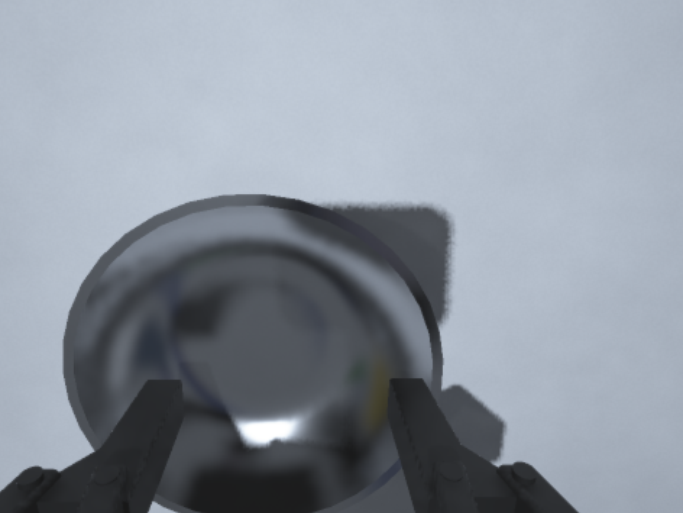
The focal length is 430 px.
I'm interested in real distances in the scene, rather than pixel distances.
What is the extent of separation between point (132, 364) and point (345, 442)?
0.241 feet

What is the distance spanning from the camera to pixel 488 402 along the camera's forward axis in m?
0.163

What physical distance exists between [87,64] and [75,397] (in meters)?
0.095

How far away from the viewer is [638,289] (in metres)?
0.154

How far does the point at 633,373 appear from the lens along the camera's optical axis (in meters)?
0.164

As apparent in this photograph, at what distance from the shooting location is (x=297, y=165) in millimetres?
129

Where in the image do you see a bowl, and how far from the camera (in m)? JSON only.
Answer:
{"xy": [255, 354], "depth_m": 0.144}

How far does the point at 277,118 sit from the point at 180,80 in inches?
1.18

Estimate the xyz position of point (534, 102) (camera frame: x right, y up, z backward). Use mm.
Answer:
(57, 46, -130)

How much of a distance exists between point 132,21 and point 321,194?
0.240 ft

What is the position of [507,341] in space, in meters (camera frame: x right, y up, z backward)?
(0.057, -0.029, -0.156)

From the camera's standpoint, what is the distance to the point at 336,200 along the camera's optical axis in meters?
0.134

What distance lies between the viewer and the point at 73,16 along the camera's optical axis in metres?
0.110

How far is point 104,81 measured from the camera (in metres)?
0.116

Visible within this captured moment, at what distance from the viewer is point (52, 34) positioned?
0.365 feet
